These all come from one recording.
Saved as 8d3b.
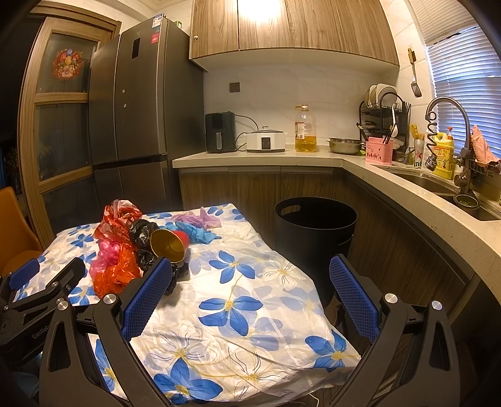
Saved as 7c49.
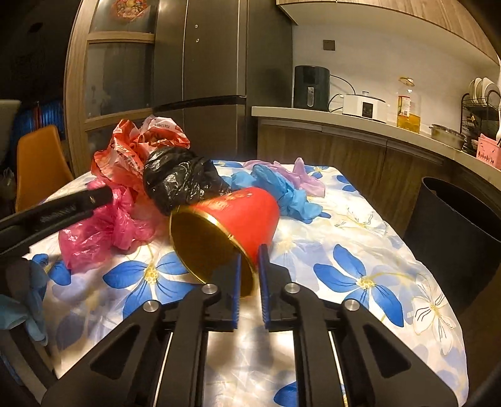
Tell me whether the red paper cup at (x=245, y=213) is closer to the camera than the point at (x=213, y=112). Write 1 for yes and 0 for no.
1
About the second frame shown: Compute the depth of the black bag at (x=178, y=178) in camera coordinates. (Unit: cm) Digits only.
17.6
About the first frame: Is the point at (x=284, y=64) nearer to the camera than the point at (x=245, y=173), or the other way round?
point at (x=245, y=173)
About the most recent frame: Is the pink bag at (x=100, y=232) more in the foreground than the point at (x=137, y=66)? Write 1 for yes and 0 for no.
1
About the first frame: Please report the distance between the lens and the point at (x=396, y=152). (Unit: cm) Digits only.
96.3
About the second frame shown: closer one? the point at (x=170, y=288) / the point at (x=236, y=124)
point at (x=170, y=288)
